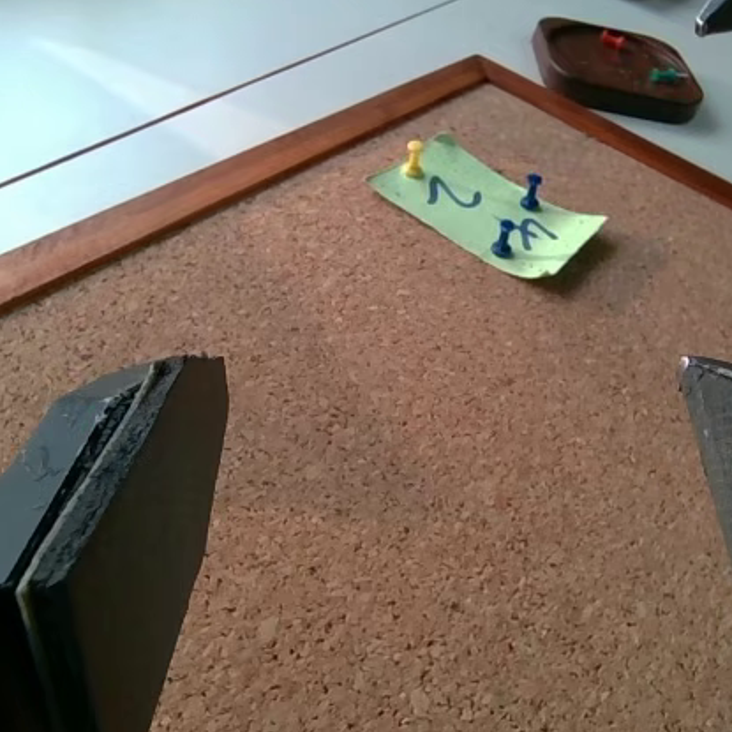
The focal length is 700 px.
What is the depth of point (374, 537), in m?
0.158
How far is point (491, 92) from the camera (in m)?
0.336
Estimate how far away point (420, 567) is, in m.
0.154
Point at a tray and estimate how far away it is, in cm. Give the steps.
Pixel: (616, 69)
Endpoints: (535, 54), (702, 90)
Size in the image = √((702 - 535)² + (90 - 54)²) = 171 px
Real size ≈ 9.8 cm
Depth = focal length · real size / size in the image = 700 · 9.8 / 171 = 40.1 cm
